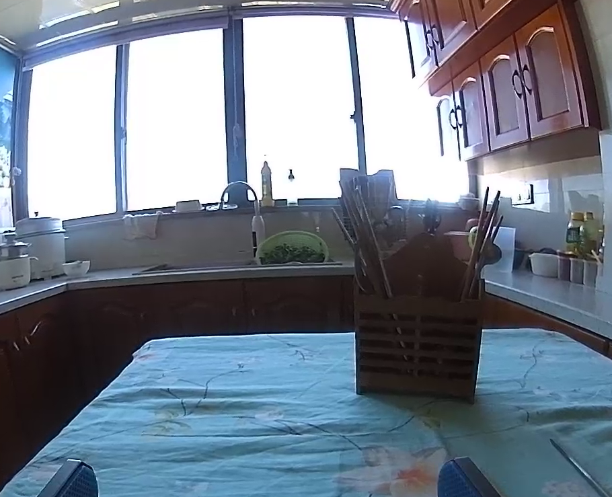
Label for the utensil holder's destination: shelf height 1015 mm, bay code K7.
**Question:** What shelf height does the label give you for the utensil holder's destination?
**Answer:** The label gives a shelf height of 1015 mm.

**Question:** Is the table @ <194, 420> less than 0.3 meters from the camera?
**Answer:** No

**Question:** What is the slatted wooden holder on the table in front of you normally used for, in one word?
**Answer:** Storage

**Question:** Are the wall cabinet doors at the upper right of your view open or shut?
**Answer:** The wall cabinet doors are shut.

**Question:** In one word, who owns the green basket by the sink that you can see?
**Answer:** Unknown

**Question:** How far back from the lens is the point at <393, 29> (meters)? Just the number.
**Answer:** 2.20

